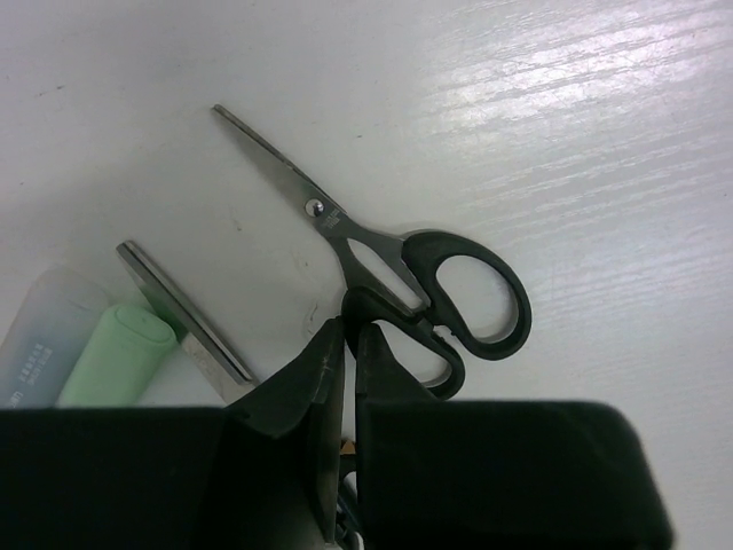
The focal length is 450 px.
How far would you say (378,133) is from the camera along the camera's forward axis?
4.95 inches

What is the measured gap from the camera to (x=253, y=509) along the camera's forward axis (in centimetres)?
5.0

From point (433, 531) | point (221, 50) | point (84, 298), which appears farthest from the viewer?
point (84, 298)

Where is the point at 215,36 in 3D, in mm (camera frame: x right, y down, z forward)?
(-41, -65, 117)

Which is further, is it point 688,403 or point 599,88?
point 688,403

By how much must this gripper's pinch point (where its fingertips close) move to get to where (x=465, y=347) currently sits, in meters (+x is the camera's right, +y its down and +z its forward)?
(0.038, 0.006, 0.002)

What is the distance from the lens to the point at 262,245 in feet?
0.460

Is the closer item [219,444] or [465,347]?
[219,444]

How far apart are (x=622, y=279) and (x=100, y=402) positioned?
0.570 feet

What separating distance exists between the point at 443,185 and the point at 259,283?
66mm

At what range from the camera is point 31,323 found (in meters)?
0.140

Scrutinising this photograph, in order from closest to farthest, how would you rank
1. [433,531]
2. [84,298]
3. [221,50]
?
[433,531] < [221,50] < [84,298]

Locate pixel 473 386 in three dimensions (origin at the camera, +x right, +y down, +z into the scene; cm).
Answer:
(3.7, 3.7, 15.9)

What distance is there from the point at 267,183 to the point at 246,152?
0.010 metres

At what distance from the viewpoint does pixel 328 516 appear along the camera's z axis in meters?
0.097

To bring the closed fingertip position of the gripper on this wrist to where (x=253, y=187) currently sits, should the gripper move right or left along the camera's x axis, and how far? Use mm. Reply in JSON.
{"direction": "left", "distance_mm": 29}

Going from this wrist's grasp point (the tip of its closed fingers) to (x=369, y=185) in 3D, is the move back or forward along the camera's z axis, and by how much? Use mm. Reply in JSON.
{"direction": "back", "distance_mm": 18}

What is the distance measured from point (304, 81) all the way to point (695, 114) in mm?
107

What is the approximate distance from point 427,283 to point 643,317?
2.85 inches

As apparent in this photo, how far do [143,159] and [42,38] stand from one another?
38mm

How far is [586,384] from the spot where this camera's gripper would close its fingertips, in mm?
85

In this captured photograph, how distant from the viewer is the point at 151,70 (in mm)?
121

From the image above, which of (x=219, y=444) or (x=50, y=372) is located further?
(x=50, y=372)

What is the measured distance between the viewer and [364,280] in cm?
14.4

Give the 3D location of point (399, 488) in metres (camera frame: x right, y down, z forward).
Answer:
(0.002, 0.015, 0.032)

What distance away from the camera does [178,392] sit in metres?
0.164

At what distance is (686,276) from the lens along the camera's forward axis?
5.48 inches
